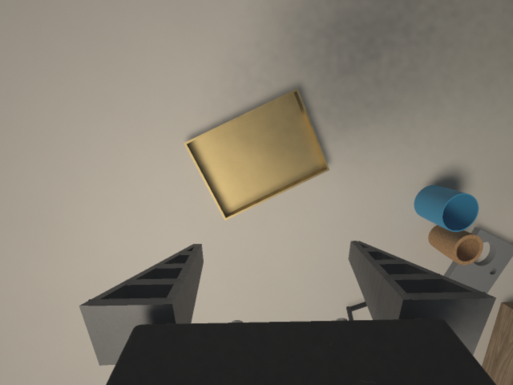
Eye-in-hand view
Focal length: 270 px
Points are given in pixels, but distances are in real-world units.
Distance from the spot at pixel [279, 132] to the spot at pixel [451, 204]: 0.23m
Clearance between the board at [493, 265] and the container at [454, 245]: 0.02m
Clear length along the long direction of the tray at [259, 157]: 0.13m
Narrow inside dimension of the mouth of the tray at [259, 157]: 0.09m
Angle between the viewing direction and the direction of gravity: 15 deg
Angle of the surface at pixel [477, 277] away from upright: 90 deg
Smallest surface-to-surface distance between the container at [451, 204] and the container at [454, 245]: 0.01m
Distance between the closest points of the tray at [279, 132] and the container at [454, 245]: 0.17m
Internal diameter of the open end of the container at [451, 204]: 0.04m
